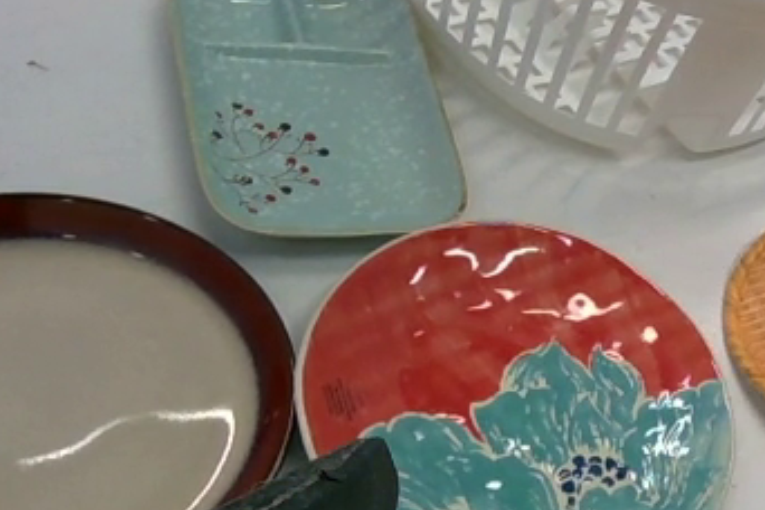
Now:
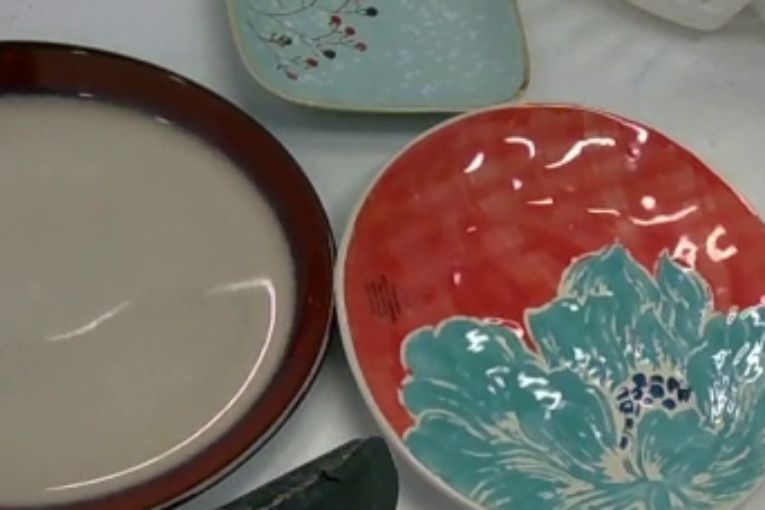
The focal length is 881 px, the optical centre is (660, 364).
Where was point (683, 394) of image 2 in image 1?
[620, 472]
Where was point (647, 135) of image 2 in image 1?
[573, 243]
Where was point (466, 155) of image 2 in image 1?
[411, 269]
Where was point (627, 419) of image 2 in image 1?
[569, 497]
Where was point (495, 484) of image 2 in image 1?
out of view
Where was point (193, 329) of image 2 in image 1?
[164, 437]
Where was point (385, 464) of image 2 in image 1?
on the gripper
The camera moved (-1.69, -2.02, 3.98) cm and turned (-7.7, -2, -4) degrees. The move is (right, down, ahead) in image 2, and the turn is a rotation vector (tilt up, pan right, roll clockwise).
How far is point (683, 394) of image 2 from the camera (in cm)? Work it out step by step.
In image 1: (620, 472)
Lens distortion: small
Corrected for the turn = (620, 472) rotated by (7.7, 2, 4) degrees = (648, 351)
Parallax in y = 351 - 394 = -43 px
Pixels from centre = 351 - 364 = -13 px
Depth = (focal length * move down - pixels from centre * move ahead) / parallax = (881 * (-2.02) - (-13) * 3.98) / (-43) = (-1779.62 - (-51.74)) / (-43) = -1727.88 / (-43) = 40.2 cm
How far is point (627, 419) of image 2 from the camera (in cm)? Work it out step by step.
In image 1: (569, 497)
Lens distortion: small
Corrected for the turn = (569, 497) rotated by (7.7, 2, 4) degrees = (596, 372)
Parallax in y = 372 - 419 = -47 px
Pixels from centre = 372 - 364 = 8 px
Depth = (focal length * move down - pixels from centre * move ahead) / parallax = (881 * (-2.02) - 8 * 3.98) / (-47) = (-1779.62 - 31.84) / (-47) = -1811.46 / (-47) = 38.5 cm
